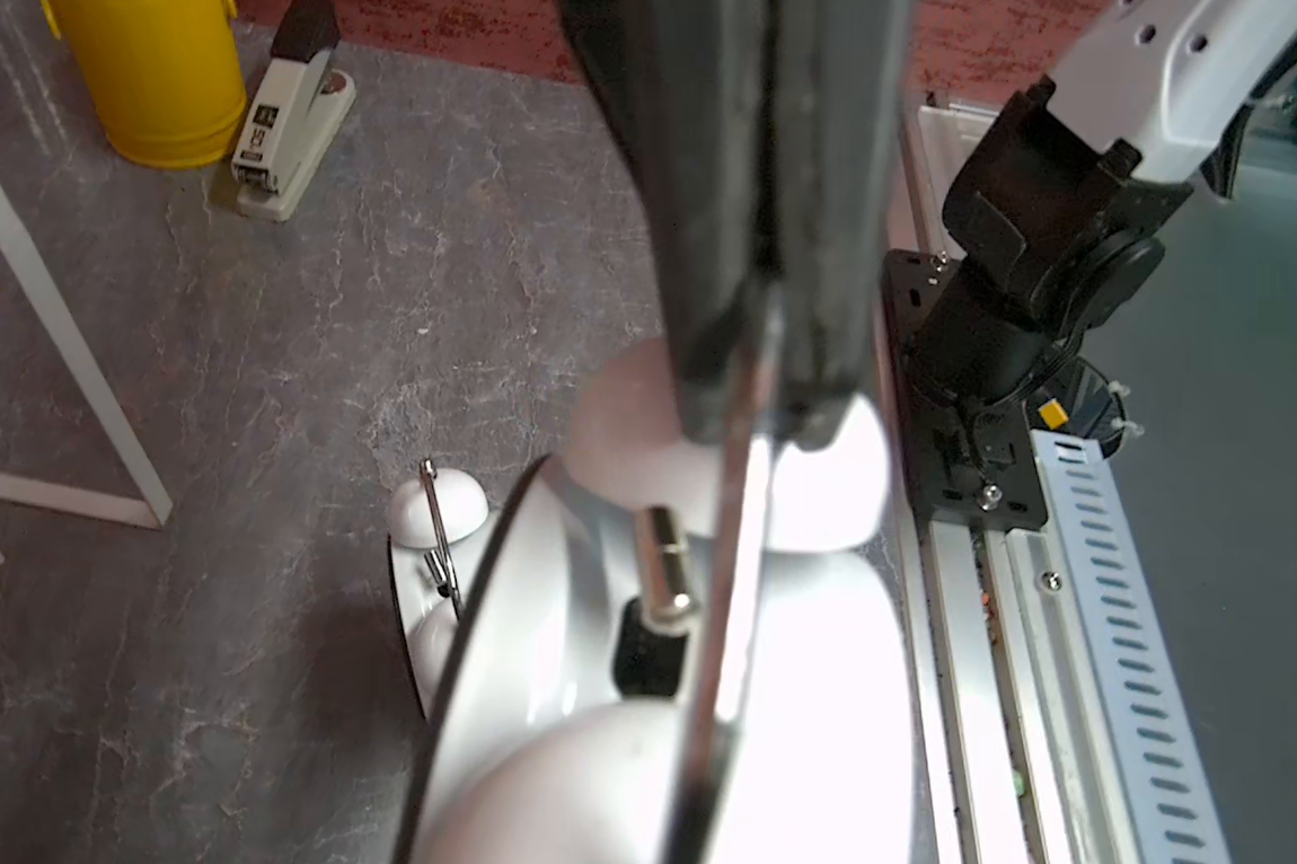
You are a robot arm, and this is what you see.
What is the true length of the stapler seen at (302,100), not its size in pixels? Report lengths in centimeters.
It's 14.8 cm long.
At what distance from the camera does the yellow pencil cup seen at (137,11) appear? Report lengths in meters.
0.421 m.
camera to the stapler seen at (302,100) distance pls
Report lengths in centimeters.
Looks like 47.8 cm.
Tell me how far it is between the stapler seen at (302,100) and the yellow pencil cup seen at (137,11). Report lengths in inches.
Best guess: 3.7 in.
